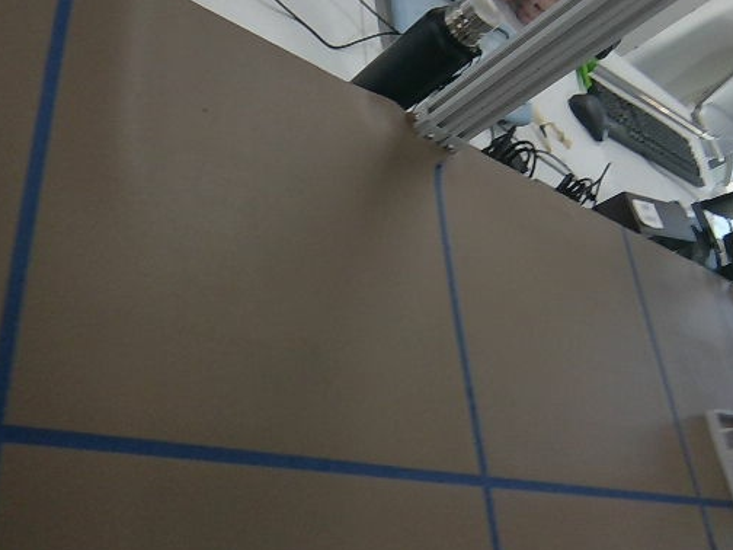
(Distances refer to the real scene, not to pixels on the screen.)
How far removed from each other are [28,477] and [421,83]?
1.856 ft

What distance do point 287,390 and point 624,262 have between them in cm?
64.3

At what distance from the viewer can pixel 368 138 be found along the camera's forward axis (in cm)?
69.1

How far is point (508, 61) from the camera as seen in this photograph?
65.8 cm

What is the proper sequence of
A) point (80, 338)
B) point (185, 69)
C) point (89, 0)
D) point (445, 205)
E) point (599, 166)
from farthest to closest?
point (599, 166) > point (445, 205) > point (185, 69) > point (89, 0) > point (80, 338)

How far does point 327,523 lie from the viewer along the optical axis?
0.486m

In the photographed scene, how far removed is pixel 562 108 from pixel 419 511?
3.187 ft

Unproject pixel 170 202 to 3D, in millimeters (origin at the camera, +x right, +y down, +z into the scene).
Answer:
(-146, -54, 504)

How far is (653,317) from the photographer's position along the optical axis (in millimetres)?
963

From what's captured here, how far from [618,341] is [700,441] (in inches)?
7.28

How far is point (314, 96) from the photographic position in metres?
0.660

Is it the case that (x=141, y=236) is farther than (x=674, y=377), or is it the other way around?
(x=674, y=377)

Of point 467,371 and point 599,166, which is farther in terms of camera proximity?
point 599,166

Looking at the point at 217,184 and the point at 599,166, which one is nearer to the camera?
the point at 217,184

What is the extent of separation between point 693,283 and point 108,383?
98.2cm

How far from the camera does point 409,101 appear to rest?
77.7 centimetres

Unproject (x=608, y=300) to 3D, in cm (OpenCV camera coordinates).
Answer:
(31.8, 3.3, 89.5)

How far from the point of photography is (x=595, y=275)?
0.899m

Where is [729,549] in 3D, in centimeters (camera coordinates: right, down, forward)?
(44.6, 33.7, 83.7)

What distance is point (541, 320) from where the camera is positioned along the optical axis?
30.39 inches

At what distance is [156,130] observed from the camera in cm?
51.9

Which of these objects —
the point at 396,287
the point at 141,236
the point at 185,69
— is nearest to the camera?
the point at 141,236

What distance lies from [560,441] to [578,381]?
9.2 cm
